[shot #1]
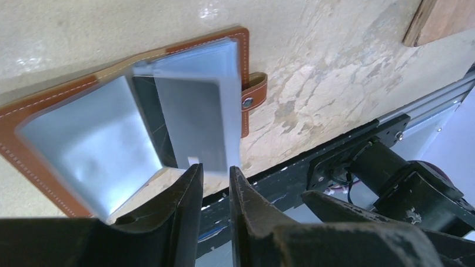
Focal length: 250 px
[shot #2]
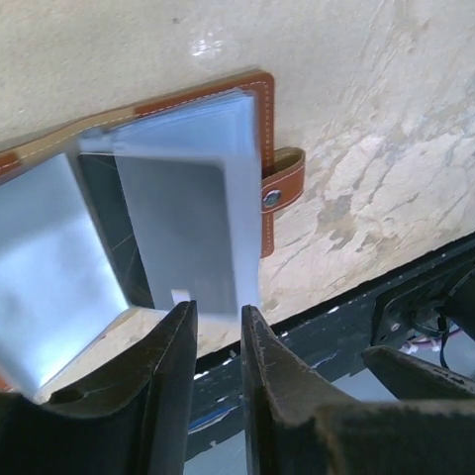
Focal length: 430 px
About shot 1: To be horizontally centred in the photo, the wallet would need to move right.
